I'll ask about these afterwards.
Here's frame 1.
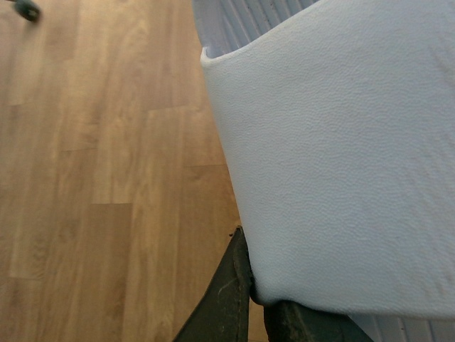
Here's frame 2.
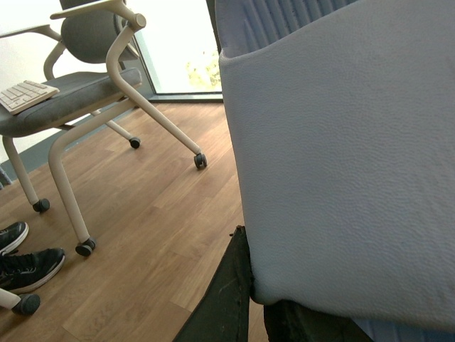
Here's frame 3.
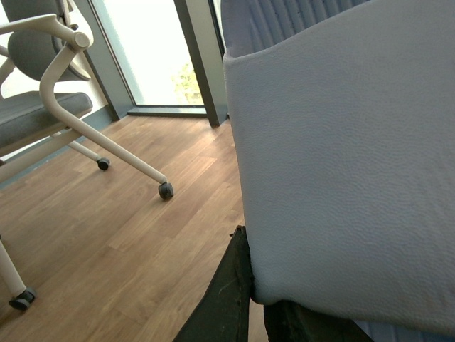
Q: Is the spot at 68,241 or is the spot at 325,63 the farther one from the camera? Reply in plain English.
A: The spot at 68,241.
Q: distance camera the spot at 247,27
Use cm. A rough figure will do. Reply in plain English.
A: I'd say 9 centimetres.
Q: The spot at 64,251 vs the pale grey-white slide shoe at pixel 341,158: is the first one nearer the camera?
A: No.
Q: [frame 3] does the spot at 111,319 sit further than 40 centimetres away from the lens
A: Yes.
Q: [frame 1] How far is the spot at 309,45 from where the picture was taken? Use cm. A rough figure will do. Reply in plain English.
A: 7 centimetres or so.
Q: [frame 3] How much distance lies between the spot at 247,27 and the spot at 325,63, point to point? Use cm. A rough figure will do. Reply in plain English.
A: Looks like 3 centimetres.
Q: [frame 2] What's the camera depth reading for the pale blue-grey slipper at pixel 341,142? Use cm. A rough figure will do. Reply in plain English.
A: I'd say 6 centimetres.
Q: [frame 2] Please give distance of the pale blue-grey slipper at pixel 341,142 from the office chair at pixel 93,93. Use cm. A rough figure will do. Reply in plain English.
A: Just about 87 centimetres.
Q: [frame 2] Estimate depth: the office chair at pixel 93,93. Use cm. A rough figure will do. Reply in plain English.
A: Estimated at 80 centimetres.
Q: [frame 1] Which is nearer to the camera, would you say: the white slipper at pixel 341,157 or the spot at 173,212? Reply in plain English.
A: the white slipper at pixel 341,157
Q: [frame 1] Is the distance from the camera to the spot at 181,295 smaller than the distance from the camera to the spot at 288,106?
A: No.
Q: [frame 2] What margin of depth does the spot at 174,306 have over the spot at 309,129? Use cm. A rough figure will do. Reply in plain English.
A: Roughly 61 centimetres.
